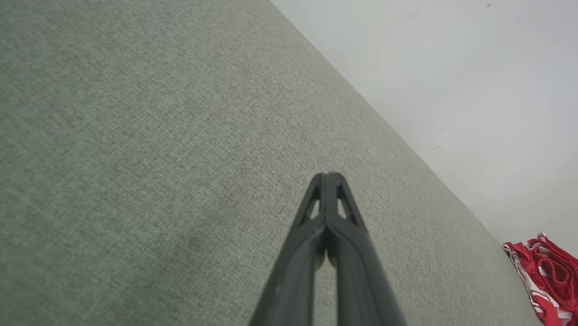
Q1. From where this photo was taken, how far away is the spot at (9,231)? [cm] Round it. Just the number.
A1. 11

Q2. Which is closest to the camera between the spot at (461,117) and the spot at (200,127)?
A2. spot at (200,127)

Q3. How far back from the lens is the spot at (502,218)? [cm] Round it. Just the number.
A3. 66

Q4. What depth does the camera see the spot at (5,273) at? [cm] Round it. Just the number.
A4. 10

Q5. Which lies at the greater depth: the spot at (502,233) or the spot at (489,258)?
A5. spot at (502,233)

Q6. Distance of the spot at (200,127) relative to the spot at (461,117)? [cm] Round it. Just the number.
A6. 58

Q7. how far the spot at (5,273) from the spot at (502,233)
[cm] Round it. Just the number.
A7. 90

